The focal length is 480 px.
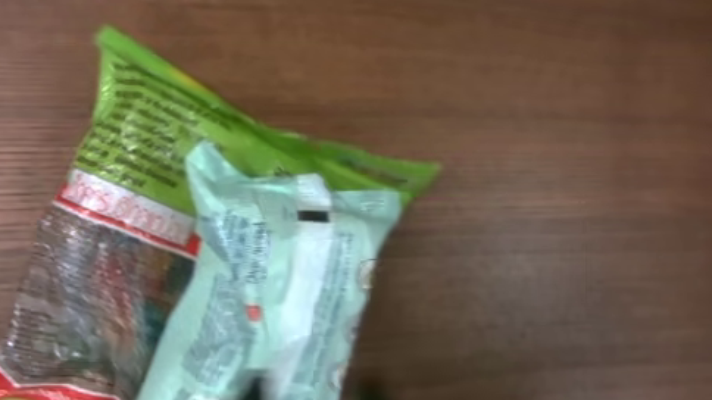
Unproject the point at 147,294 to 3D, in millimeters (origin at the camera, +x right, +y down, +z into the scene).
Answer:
(-87, 40, 191)

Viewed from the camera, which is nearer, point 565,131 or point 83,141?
point 83,141

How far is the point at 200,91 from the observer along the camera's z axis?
208mm

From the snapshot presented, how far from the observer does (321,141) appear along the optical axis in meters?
0.225

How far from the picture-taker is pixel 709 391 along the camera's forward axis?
0.976 ft

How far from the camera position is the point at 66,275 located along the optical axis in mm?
183

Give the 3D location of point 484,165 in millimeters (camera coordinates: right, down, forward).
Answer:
(66, -17, 254)

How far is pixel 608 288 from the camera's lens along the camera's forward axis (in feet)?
0.906

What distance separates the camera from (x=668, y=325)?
28.9 centimetres

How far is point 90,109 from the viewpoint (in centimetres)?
19.3

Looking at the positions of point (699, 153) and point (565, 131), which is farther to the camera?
point (699, 153)

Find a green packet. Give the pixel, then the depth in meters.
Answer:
(109, 255), 0.188 meters

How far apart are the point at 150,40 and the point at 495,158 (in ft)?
0.576

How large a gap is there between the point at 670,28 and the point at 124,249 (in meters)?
0.324

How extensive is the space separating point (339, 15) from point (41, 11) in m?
0.129

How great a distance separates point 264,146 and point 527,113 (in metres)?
0.143

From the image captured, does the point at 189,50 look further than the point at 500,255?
No

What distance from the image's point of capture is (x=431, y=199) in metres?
0.243
